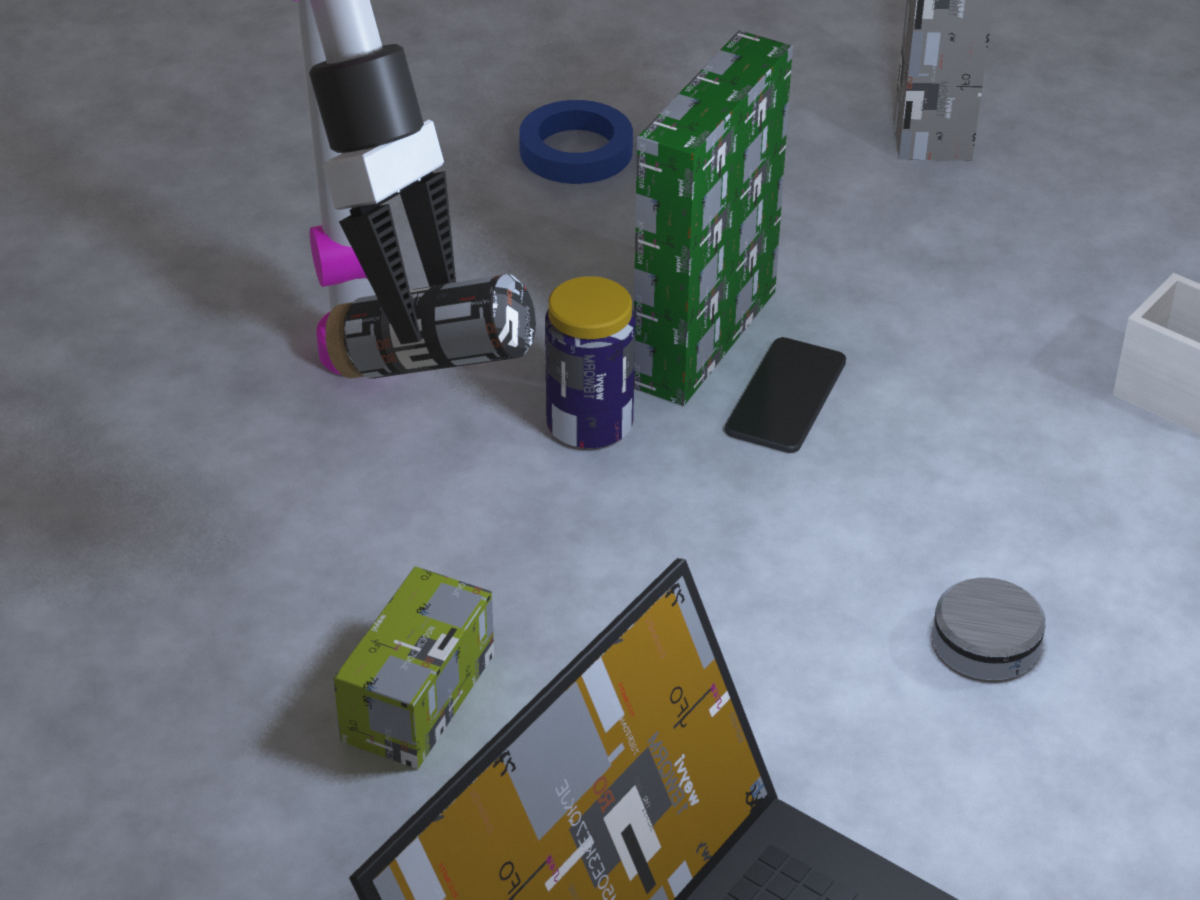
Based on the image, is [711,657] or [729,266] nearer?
[711,657]

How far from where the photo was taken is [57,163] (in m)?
2.279

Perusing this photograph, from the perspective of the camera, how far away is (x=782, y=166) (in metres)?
2.029

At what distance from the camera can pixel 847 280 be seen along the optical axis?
2143 millimetres

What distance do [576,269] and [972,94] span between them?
43.5 cm

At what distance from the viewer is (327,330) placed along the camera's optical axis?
5.445 ft

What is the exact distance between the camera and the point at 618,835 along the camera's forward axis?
1.538 meters

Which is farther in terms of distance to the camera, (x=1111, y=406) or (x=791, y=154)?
(x=791, y=154)

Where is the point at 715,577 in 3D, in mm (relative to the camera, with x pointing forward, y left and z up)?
(1848, -94, -103)

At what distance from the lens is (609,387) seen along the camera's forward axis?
1.915m

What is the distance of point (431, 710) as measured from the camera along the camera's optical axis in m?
1.686

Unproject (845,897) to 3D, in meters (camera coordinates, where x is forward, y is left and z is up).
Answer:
(1.595, -0.172, -0.313)

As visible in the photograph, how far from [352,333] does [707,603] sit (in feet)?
1.250

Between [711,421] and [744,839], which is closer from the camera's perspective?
[744,839]

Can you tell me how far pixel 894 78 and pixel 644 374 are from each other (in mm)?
581

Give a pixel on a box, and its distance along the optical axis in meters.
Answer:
(414, 667), 1.676 meters

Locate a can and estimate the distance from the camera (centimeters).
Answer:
(988, 628), 175.9 centimeters

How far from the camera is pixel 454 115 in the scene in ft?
7.700

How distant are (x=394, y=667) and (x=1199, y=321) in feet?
2.645
